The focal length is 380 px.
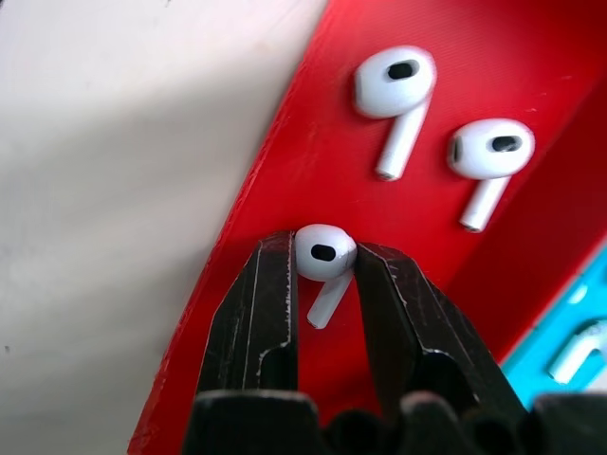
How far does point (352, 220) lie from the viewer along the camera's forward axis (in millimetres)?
106

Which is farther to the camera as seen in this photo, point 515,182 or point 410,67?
point 515,182

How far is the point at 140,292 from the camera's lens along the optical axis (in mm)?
113

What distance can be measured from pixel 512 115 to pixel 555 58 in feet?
0.053

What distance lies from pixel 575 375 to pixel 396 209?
0.098m

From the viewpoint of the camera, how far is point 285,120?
0.313ft

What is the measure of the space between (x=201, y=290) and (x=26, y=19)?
7.9cm

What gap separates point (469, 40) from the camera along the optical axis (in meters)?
0.091

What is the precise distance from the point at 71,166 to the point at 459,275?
11.4 cm

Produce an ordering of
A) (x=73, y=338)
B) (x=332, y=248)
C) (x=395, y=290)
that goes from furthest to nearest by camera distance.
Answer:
(x=73, y=338) → (x=332, y=248) → (x=395, y=290)

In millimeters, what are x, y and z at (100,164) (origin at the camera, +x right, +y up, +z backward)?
(-53, 16, -99)

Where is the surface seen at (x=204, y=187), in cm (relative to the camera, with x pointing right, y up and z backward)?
(-2.6, 1.0, -10.2)

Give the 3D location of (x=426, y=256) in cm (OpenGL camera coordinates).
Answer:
(3.8, -1.0, -11.2)

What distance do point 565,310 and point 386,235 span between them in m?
0.070

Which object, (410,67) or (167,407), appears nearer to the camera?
(410,67)

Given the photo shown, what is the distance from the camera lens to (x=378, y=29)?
8.9 centimetres

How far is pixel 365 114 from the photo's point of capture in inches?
3.62

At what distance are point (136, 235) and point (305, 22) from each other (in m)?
0.073

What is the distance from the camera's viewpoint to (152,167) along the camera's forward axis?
10.0cm

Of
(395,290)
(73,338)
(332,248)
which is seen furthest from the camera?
(73,338)

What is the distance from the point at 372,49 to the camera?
0.091 metres

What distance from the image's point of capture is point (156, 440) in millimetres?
97

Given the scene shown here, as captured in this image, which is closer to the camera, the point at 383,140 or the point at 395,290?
the point at 395,290
